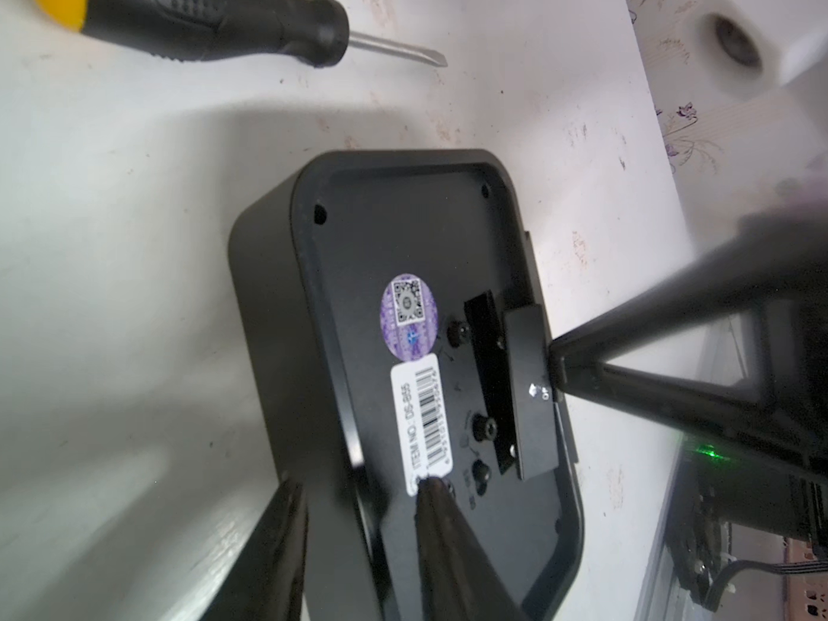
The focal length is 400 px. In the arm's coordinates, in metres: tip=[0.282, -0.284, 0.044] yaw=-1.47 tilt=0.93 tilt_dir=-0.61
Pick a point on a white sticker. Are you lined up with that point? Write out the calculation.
White sticker: at (421, 416)
Where the gripper would land if it went straight down: (365, 495)
Offset right in the picture ~ 0.020 m
Offset up in the picture ~ 0.015 m
Picture right, in the arm's axes = (cos(yaw), sin(yaw)) = (cos(-1.47), sin(-1.47)) = (0.101, -0.995)
Picture up, in the arm's axes = (-sin(yaw), cos(yaw)) = (0.995, 0.101)
Move = offset right * picture right + offset up * picture up = 0.020 * (0.101, -0.995) + 0.015 * (0.995, 0.101) = (0.017, -0.018) m
New position = tip + move = (0.282, -0.284) + (0.017, -0.018) = (0.299, -0.302) m
Distance to move = sqrt(0.017**2 + (-0.018)**2) = 0.025 m
Lined up (within 0.02 m)? 0.025 >= 0.02, so no
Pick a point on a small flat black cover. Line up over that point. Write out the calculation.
Small flat black cover: at (528, 401)
Where the gripper would land if it went straight down: (365, 495)
Offset right in the picture ~ 0.065 m
Offset up in the picture ~ 0.017 m
Picture right, in the arm's axes = (cos(yaw), sin(yaw)) = (cos(-1.47), sin(-1.47)) = (0.101, -0.995)
Picture up, in the arm's axes = (-sin(yaw), cos(yaw)) = (0.995, 0.101)
Move = offset right * picture right + offset up * picture up = 0.065 * (0.101, -0.995) + 0.017 * (0.995, 0.101) = (0.023, -0.063) m
New position = tip + move = (0.282, -0.284) + (0.023, -0.063) = (0.305, -0.347) m
Distance to move = sqrt(0.023**2 + (-0.063)**2) = 0.067 m
Lined up before moving (within 0.02 m)? 0.067 >= 0.02, so no
